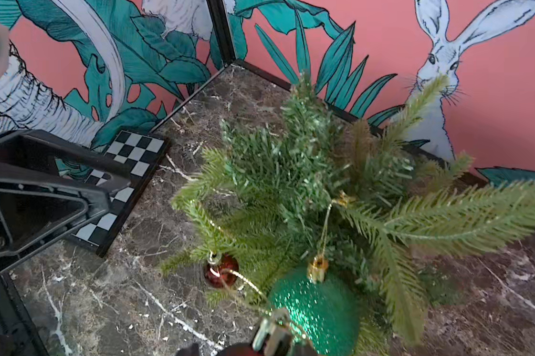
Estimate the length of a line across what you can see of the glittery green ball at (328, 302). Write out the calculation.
Actual span: about 3.6 cm
Endpoints: (303, 328), (347, 285)
Apparent span = sqrt((347 - 303)^2 + (328 - 285)^2) = 62 px
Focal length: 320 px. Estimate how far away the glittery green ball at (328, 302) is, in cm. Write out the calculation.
Distance from the camera = focal length * actual span / apparent span = 320 * 3.6 / 62 = 18.6 cm
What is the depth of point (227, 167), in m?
0.215
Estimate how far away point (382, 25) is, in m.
0.544
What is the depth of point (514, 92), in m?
0.463
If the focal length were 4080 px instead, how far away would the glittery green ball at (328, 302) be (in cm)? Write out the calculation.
Distance from the camera = focal length * actual span / apparent span = 4080 * 3.6 / 62 = 236.9 cm
